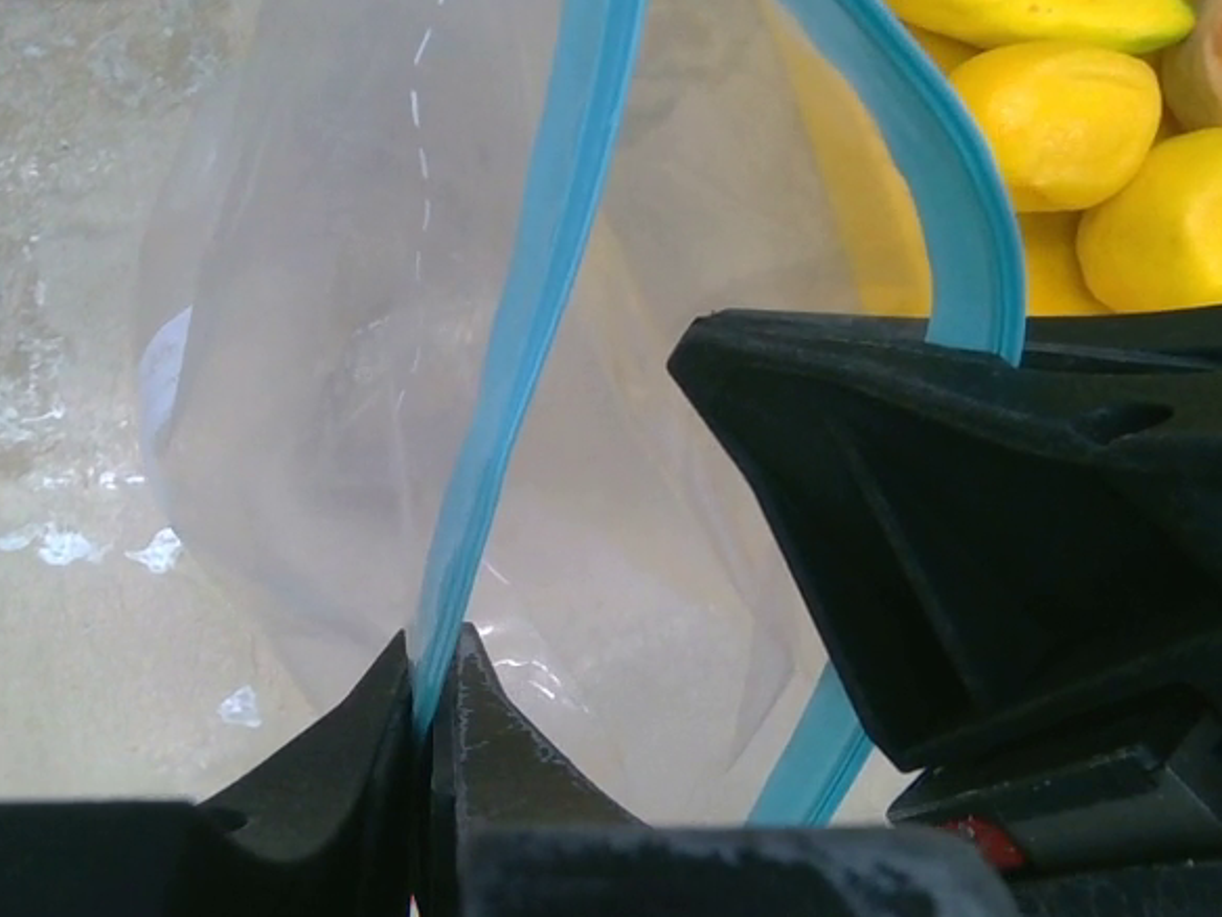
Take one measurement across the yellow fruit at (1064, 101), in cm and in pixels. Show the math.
Real size ≈ 6.2 cm
Opposite edges: (1035, 43), (1110, 193)
Size in pixels = √((1110 - 1035)² + (193 - 43)²) = 168 px
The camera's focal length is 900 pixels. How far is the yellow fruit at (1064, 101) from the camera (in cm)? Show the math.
Distance from the camera = focal length × real size / size in pixels = 900 × 6.2 / 168 = 33.2 cm
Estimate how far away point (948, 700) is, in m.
0.138
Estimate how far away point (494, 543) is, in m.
0.363
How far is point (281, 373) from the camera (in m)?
0.342
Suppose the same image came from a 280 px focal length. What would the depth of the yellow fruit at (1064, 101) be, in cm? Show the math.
Distance from the camera = focal length × real size / size in pixels = 280 × 6.2 / 168 = 10.3 cm
